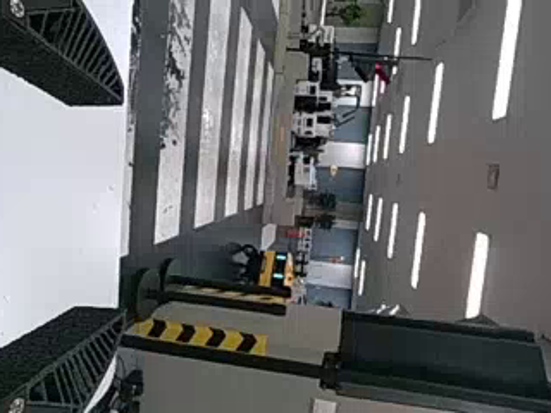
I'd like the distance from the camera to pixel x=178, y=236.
The camera is 2.789 m from pixel x=178, y=236.
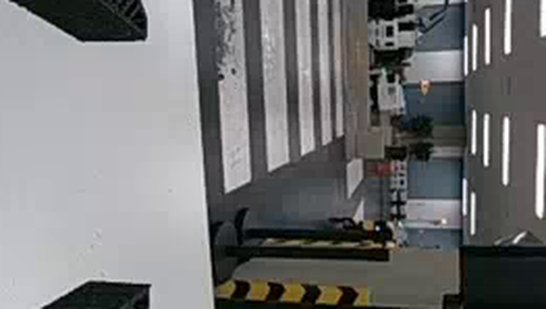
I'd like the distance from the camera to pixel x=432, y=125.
The camera is 11.788 m from pixel x=432, y=125.
